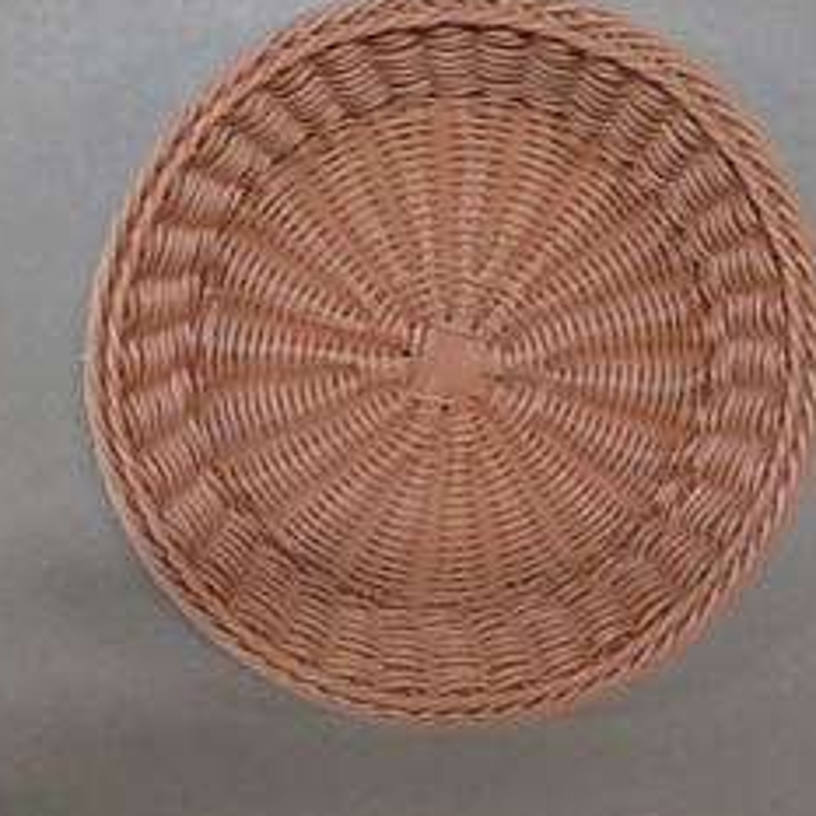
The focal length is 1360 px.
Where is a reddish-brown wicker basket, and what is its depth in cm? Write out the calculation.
Position in the image: (457, 355)
Edges: (194, 618), (724, 88)
Span in the image = sqrt((724 - 194)^2 + (618 - 88)^2) = 750 px
Real span ≈ 29.1 cm
Depth = focal length * real span / span in the image = 1360 * 29.1 / 750 = 52.8 cm
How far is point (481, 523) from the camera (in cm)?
59.1
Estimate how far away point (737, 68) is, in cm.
56.4
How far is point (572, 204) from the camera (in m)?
0.564
